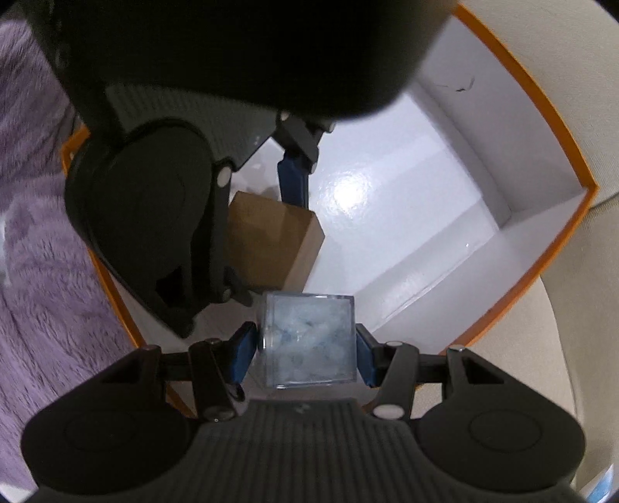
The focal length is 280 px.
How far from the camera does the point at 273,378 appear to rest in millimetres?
111

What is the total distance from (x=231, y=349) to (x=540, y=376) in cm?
32.6

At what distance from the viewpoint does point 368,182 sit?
223mm

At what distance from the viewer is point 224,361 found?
9.1cm

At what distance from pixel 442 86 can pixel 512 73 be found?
80 mm

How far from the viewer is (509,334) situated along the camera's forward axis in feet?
0.753

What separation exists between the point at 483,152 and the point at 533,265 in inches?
5.51

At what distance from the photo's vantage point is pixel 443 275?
0.709 ft

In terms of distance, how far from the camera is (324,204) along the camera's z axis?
21.9 centimetres

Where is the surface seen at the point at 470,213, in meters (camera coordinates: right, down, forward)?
(0.141, -0.040, 0.223)

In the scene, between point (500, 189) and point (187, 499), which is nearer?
point (187, 499)

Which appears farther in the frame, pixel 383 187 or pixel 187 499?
pixel 383 187

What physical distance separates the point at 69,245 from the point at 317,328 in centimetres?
19.4

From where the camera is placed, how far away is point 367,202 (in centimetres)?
22.1

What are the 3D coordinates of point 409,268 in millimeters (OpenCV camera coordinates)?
(79, 6, 216)

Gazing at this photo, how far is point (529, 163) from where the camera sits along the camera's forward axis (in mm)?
175

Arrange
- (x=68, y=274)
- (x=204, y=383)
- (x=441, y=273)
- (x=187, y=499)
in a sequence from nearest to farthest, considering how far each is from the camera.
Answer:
(x=187, y=499)
(x=204, y=383)
(x=68, y=274)
(x=441, y=273)
